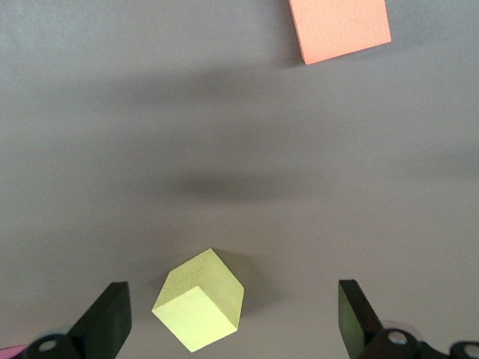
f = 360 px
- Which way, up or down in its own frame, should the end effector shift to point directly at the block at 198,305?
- Down.
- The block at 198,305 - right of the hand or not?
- No.
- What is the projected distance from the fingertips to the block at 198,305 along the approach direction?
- About 16.0cm.
